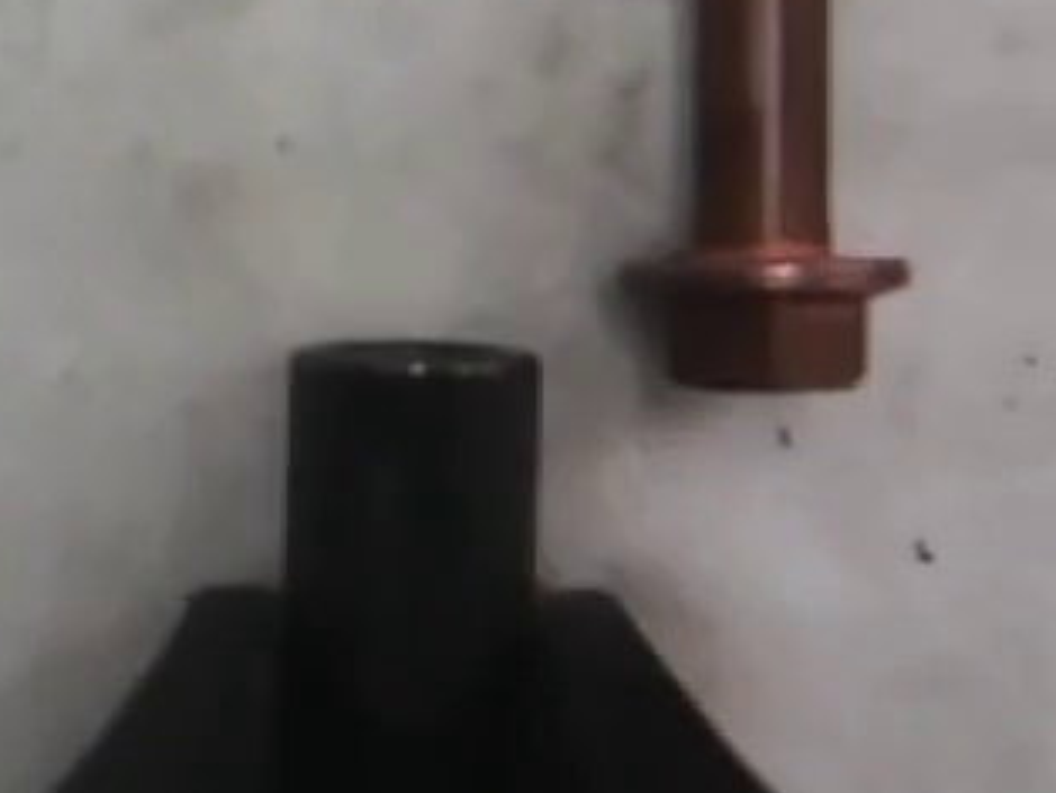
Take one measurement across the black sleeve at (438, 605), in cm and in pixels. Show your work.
True size ≈ 1.7 cm
Edges: (285, 603), (535, 607)
Size in the image = √((535 − 285)² + (607 − 603)²) = 250 px
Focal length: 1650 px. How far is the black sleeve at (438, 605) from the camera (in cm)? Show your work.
Depth = focal length × true size ÷ size in the image = 1650 × 1.7 ÷ 250 = 11.2 cm
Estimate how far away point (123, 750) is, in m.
0.09
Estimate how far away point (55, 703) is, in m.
0.13
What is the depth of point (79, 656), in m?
0.13
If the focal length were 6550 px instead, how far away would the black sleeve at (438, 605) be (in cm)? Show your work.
Depth = focal length × true size ÷ size in the image = 6550 × 1.7 ÷ 250 = 44.5 cm
